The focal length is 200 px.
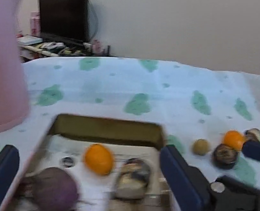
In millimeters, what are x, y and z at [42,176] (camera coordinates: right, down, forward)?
(-78, 67, 160)

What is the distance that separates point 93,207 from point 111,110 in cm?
20.5

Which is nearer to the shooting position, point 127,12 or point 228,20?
point 228,20

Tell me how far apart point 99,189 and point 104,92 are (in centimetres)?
22.4

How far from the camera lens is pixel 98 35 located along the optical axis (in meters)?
1.751

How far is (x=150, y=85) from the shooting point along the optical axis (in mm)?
419

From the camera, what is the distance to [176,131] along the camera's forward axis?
0.332 metres

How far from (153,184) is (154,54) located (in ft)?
4.612

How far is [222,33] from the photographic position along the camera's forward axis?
1188 mm

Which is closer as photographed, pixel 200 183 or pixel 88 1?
pixel 200 183

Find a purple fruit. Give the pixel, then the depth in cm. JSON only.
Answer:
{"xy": [56, 190], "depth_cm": 15.6}

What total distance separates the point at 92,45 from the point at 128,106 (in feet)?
4.537

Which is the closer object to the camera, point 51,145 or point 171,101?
point 51,145

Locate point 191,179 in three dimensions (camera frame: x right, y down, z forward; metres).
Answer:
(0.030, 0.035, 0.085)

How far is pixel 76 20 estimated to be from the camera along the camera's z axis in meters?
1.660

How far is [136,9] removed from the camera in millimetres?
1455

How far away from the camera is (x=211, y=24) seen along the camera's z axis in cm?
120.1

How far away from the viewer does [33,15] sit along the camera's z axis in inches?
80.45
